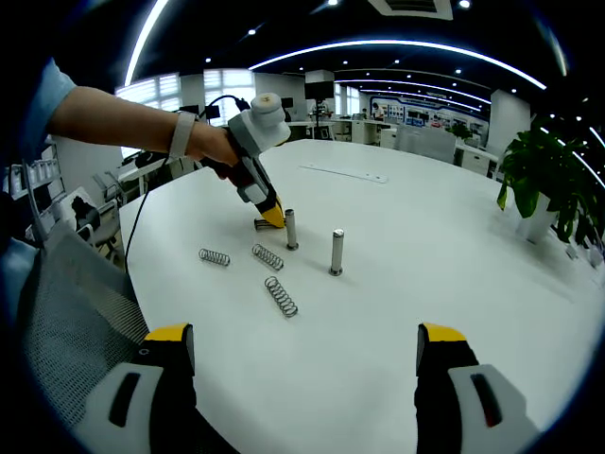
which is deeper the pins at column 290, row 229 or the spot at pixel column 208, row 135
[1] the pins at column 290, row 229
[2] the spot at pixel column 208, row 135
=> [1] the pins at column 290, row 229
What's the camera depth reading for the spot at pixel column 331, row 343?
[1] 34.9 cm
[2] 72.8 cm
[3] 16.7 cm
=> [3] 16.7 cm
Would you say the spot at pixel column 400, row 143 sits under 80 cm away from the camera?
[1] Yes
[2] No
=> [2] No
